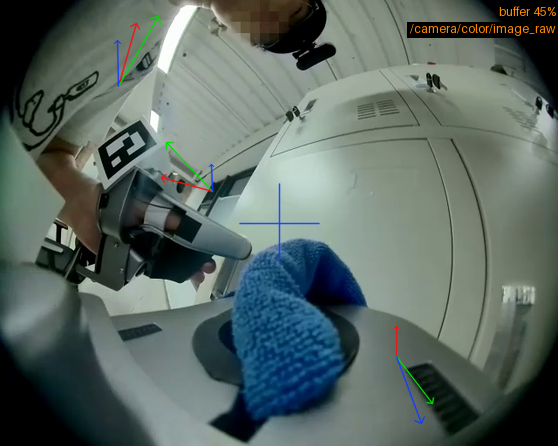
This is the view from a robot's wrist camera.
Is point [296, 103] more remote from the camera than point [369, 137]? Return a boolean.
True

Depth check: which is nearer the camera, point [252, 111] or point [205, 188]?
Point [252, 111]

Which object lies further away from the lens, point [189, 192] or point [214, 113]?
Point [189, 192]

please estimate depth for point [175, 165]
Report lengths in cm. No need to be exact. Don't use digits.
Three hundred thirteen centimetres

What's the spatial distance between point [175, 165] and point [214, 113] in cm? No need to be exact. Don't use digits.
Two hundred fifty-three centimetres

